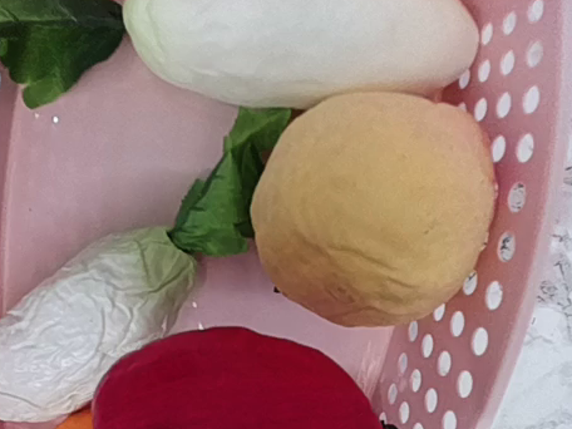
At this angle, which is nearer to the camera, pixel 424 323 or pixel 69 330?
pixel 69 330

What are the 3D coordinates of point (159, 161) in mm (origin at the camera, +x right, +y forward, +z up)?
(-54, 179, 23)

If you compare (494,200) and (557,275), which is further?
(557,275)

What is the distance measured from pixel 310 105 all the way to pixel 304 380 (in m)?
0.094

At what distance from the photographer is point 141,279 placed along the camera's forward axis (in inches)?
5.52

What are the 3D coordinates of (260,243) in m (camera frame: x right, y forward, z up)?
(-0.008, 0.132, -0.009)

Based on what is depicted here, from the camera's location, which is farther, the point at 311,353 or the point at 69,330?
the point at 69,330

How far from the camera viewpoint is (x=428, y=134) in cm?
11.2

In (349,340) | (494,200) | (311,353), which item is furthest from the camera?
(349,340)

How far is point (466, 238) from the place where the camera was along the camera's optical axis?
113 millimetres

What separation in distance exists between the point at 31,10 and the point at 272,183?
0.338ft

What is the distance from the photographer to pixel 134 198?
180 millimetres

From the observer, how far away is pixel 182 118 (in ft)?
0.584

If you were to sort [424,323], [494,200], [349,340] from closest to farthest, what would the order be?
[494,200] < [424,323] < [349,340]

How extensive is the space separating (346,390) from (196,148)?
124 mm

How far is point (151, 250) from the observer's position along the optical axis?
0.147m

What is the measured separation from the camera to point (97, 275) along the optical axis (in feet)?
0.446

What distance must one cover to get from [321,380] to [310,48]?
9.5 cm

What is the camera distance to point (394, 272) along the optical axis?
110 millimetres

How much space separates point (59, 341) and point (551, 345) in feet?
0.785

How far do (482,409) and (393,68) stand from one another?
0.108m

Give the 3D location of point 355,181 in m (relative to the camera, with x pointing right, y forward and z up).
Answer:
(0.018, 0.110, 0.008)

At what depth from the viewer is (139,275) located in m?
0.140
